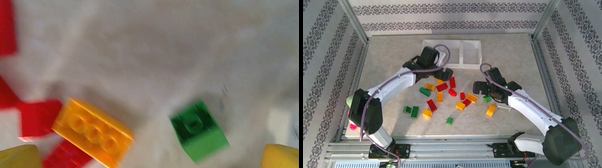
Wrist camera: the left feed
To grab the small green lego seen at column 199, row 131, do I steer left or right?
right
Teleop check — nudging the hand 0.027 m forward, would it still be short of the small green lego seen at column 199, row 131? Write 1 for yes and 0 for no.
1
